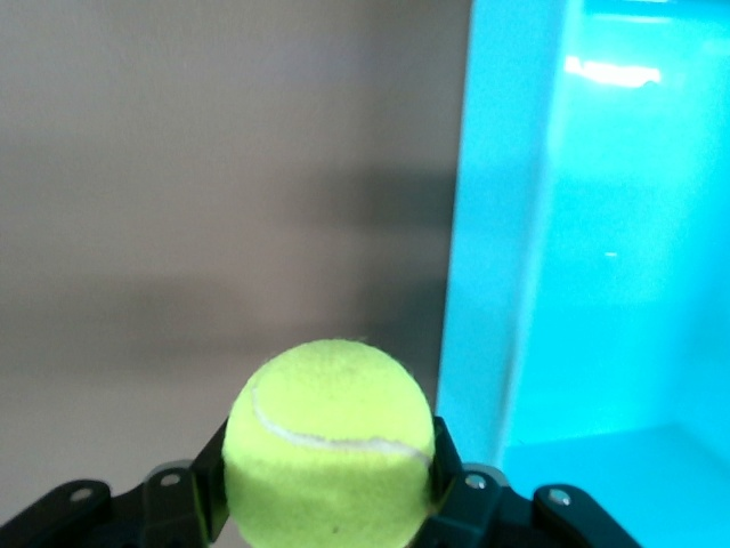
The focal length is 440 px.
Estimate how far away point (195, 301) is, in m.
0.231
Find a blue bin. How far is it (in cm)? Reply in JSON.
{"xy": [586, 356], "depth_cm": 29.3}
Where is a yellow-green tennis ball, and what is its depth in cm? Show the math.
Pixel: (327, 445)
Endpoints: (224, 444), (432, 444)
Apparent span = 432 − 224 = 208 px
Physical span ≈ 6.1 cm
Depth = focal length × physical span ÷ apparent span = 440 × 6.1 ÷ 208 = 12.9 cm
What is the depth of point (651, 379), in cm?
31.1
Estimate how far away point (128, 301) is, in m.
0.224
